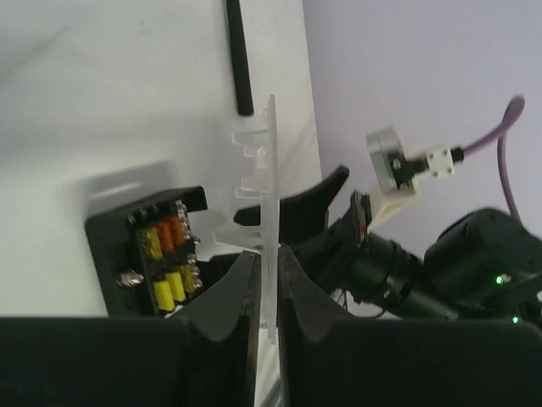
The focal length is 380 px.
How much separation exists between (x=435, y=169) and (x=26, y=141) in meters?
0.258

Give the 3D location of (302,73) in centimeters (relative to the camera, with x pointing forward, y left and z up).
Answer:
(66.8, -5.5, 23.2)

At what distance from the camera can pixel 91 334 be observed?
0.107 ft

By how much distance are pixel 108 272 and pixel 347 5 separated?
0.663 meters

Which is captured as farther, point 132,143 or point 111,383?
point 132,143

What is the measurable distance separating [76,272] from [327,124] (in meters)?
0.604

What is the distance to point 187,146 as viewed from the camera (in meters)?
0.331

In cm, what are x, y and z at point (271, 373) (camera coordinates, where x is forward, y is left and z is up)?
(46.6, 0.0, -21.3)

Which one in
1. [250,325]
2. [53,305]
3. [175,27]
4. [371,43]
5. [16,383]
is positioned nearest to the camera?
[16,383]

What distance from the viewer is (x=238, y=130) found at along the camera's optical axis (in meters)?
0.424

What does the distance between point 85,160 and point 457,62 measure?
25.55 inches

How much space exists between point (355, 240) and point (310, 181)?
42.3cm

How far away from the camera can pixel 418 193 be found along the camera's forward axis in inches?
10.68

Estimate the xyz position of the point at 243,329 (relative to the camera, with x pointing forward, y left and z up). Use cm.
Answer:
(7.1, 0.5, -2.4)

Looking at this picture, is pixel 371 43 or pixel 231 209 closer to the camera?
pixel 231 209

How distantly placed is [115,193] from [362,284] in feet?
0.647

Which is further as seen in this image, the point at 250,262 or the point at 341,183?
the point at 341,183

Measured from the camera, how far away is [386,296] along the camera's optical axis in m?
0.301

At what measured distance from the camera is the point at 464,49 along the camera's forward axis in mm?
645

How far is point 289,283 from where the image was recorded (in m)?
0.102

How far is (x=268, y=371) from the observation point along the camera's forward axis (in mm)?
461

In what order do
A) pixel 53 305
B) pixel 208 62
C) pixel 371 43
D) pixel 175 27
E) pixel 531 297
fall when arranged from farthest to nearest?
pixel 371 43 → pixel 208 62 → pixel 175 27 → pixel 531 297 → pixel 53 305

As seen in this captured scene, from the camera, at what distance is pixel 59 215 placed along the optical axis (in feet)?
0.697
